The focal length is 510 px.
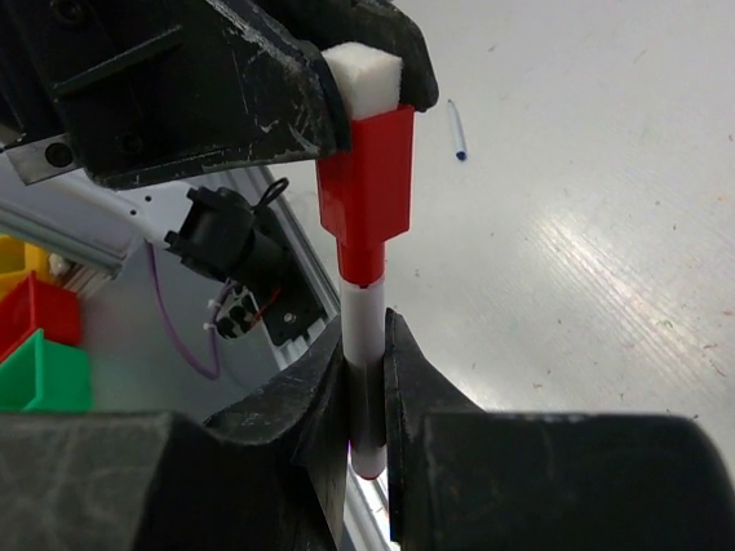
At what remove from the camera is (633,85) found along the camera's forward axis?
1.498 feet

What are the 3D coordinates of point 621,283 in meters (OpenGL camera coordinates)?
(0.205, -0.006, -0.399)

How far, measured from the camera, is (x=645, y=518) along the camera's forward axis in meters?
0.029

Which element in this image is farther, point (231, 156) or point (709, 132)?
point (709, 132)

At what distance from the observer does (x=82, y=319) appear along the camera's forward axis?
32.97 inches

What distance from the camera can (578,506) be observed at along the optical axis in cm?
3.0

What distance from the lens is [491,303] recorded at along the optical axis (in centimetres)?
45.6

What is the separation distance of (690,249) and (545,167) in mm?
151

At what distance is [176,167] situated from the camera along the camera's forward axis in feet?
0.346

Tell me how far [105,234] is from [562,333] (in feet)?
2.320

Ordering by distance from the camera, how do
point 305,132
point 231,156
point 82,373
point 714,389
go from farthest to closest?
1. point 82,373
2. point 714,389
3. point 231,156
4. point 305,132

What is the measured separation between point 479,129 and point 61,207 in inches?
24.07

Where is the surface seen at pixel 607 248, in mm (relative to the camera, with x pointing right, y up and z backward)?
(201, 23, -416)

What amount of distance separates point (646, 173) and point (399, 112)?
41.8cm

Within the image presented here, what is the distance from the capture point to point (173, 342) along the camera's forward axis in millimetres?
679

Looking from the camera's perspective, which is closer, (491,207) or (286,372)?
(286,372)

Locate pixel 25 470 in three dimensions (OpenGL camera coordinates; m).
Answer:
(-0.021, -0.012, -0.033)

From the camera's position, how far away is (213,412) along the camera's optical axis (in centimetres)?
59.5

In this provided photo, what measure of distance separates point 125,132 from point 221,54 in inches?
2.05

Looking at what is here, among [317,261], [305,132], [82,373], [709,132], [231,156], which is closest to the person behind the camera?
[305,132]

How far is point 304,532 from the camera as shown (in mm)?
68

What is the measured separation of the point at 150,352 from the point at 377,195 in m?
0.693
